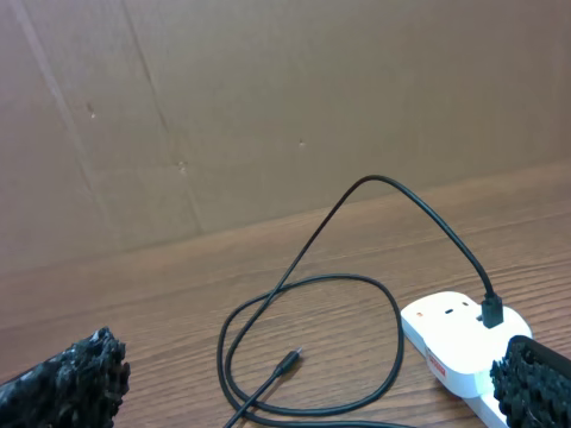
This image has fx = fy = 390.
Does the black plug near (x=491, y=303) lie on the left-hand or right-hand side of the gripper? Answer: From what I can see, right.
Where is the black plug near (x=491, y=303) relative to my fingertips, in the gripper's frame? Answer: It's 114 millimetres to the right, 89 millimetres down and 135 millimetres forward in the gripper's frame.
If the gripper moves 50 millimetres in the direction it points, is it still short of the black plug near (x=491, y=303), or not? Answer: yes
